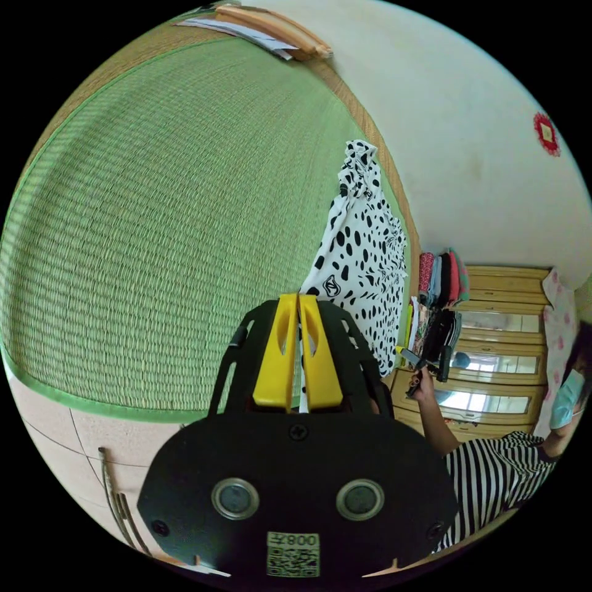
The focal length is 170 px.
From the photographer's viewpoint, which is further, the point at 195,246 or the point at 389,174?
the point at 389,174

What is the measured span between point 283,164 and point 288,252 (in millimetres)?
115

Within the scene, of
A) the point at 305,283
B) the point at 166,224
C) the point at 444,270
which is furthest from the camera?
the point at 444,270

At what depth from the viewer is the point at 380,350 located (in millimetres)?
430

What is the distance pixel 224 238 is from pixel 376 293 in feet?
1.164

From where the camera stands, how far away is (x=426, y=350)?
0.960 metres

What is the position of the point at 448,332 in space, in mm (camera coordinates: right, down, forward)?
(1064, 216, 935)

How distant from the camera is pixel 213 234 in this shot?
0.125 metres

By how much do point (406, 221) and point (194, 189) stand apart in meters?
1.008

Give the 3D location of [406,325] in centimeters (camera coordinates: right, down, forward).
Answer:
(54.8, 12.1, 77.5)

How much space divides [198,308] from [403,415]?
1.818 m

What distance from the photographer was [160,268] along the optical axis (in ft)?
0.317

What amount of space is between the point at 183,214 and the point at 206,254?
0.123ft

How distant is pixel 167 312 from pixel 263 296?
8.7 cm

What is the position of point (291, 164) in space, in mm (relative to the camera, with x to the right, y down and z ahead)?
(-9, -177, 183)

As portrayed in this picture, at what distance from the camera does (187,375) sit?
11.0 cm

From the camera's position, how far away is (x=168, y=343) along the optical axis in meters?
0.101

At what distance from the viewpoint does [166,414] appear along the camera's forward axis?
0.303ft

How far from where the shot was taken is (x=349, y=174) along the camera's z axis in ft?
0.921

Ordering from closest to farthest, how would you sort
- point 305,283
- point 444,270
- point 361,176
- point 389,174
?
point 305,283, point 361,176, point 389,174, point 444,270

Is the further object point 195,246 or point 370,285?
point 370,285

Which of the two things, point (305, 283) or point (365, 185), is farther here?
point (365, 185)

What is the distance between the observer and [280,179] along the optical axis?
6.79 inches
